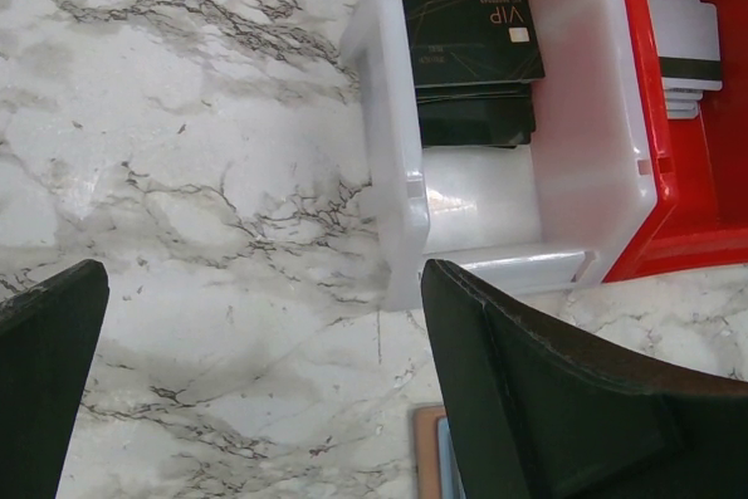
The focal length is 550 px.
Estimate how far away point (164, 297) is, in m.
0.288
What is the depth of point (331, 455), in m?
0.292
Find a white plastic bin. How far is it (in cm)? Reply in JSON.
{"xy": [529, 213], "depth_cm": 31.8}
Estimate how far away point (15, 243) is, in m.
0.281
